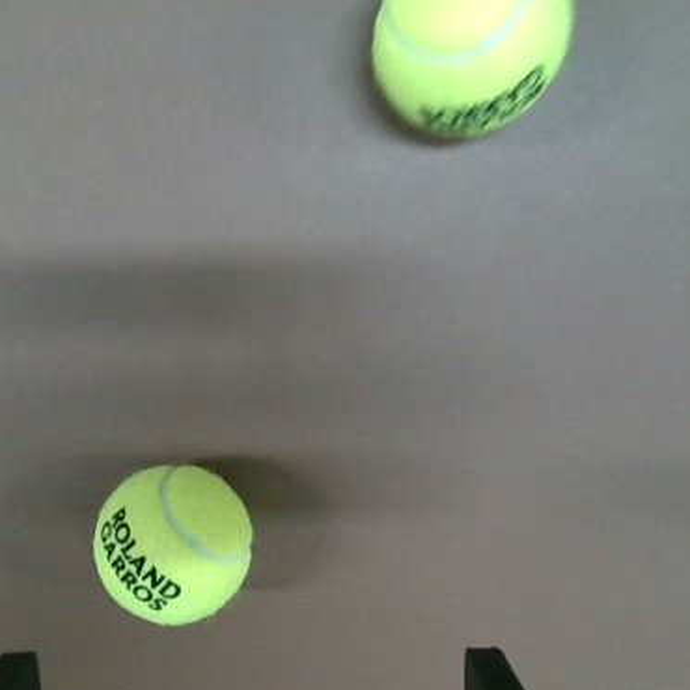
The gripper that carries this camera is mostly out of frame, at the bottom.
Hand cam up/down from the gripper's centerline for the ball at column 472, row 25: Up
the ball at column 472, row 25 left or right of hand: Right
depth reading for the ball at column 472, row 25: 230 mm
